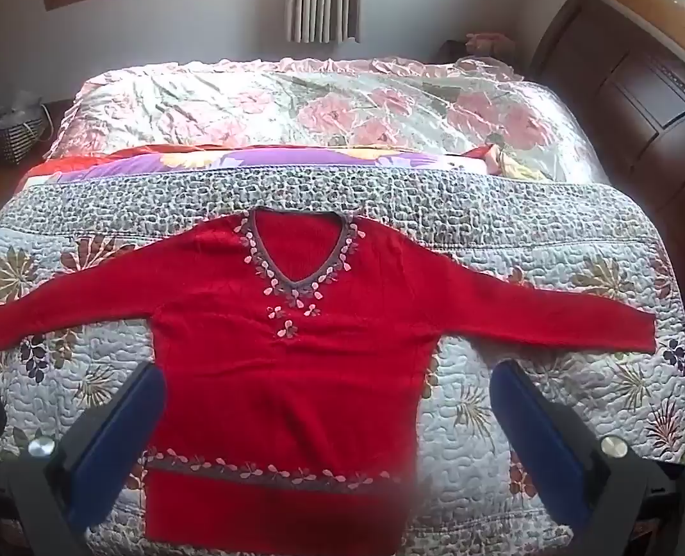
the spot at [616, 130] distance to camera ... 1.043 m.
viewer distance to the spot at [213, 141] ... 1.168 m.
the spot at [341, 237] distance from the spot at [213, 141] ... 0.737 m.
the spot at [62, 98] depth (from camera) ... 1.854 m.
